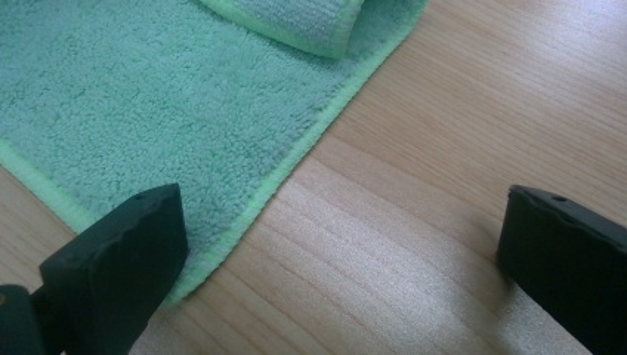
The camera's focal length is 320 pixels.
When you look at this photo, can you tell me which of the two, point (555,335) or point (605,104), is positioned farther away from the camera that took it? In terms of distance to the camera, between point (555,335) and point (605,104) the larger belongs to point (605,104).
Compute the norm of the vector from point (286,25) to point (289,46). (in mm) distance from point (286,25) to point (289,46) is roughly 10 mm
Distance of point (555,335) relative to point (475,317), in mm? In the real scene, point (475,317) and point (555,335) are separated by 21 mm, point to point.
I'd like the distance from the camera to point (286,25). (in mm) In camera coordinates, point (286,25) has a depth of 104 mm.
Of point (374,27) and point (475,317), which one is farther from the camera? Depth comparison of point (475,317) and point (374,27): the farther is point (374,27).
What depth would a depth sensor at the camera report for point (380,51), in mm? Along the camera's viewing axis, point (380,51) is 127 mm out.
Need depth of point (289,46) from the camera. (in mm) From the lens, point (289,46) is about 114 mm away.
